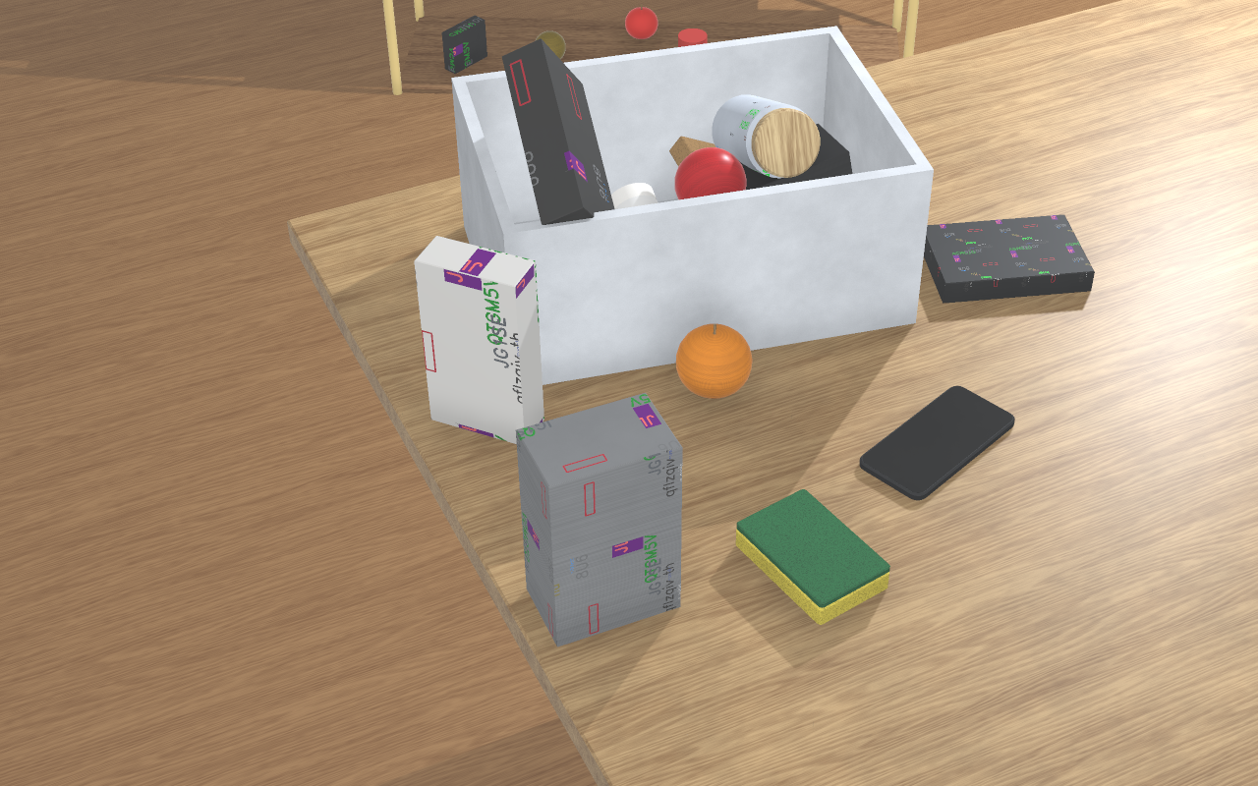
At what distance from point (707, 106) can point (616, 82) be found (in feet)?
0.326

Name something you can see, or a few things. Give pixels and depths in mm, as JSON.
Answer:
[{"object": "sponge", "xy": [812, 556], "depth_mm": 1421}]

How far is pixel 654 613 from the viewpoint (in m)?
1.407

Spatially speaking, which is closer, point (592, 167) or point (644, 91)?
point (592, 167)

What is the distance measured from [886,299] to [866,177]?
0.456ft

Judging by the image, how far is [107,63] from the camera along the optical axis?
3275 millimetres

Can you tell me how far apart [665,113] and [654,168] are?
0.207ft

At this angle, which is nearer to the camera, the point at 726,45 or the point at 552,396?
the point at 552,396

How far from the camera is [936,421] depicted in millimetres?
1567

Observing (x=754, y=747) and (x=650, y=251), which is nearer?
(x=754, y=747)

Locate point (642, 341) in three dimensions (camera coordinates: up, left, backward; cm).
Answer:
(4.6, -1.2, -161.8)

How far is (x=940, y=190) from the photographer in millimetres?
1850

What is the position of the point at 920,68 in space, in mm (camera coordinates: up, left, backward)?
(364, -327, -2033)

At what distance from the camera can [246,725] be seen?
83.32 inches

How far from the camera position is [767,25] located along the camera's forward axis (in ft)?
10.954

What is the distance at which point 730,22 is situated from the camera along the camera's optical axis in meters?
3.365

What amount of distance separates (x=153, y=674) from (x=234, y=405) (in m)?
0.494

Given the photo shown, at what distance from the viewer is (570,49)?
3278 mm
